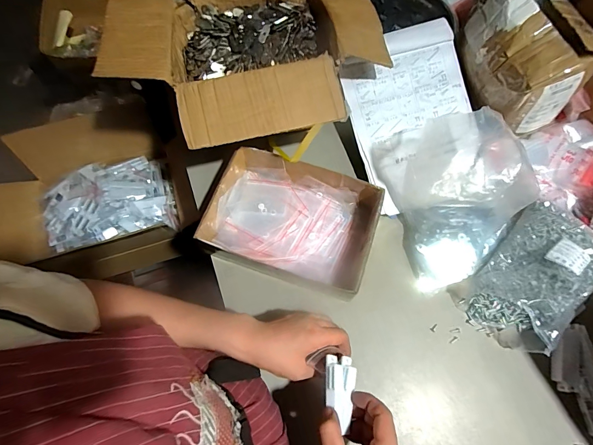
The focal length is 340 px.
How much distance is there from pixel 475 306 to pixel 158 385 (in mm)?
463

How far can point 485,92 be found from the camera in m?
0.58

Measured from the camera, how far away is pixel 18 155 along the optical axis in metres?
0.73

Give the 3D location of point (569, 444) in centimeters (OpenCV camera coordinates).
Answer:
(36.8, 30.0, 45.6)

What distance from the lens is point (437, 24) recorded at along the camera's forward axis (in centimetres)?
60.5

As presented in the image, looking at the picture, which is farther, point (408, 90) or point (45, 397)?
point (408, 90)

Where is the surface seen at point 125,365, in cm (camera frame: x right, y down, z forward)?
(-12.6, 10.5, 24.9)

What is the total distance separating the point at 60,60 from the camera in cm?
94.5

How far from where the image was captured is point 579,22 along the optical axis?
0.52 m

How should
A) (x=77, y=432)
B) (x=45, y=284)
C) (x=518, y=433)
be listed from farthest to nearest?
(x=518, y=433) > (x=45, y=284) > (x=77, y=432)

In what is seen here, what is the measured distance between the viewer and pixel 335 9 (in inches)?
21.17

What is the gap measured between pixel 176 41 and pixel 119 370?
52.6 cm

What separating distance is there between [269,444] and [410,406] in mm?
216

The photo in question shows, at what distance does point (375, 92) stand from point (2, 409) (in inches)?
24.10

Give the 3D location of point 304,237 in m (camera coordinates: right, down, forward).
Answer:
(0.014, 0.023, 0.545)

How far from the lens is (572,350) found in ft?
1.58

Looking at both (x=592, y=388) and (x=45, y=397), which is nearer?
(x=45, y=397)

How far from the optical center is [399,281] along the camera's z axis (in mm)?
546

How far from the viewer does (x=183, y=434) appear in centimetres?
26.0

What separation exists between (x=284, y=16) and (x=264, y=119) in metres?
0.25

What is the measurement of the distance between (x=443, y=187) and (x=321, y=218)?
194 mm

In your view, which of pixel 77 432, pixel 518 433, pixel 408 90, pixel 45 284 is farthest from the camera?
pixel 408 90
